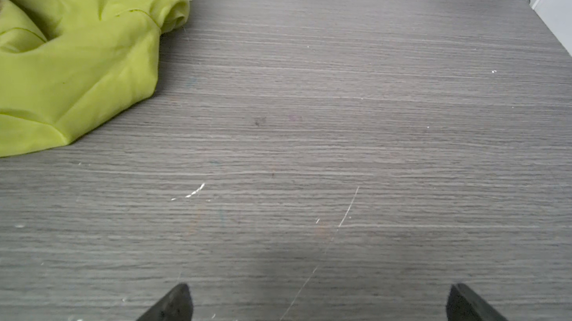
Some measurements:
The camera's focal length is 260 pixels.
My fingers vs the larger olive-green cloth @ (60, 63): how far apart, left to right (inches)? Left by 5.8 inches.
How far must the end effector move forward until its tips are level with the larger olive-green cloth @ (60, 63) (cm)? Approximately 9.4 centimetres.
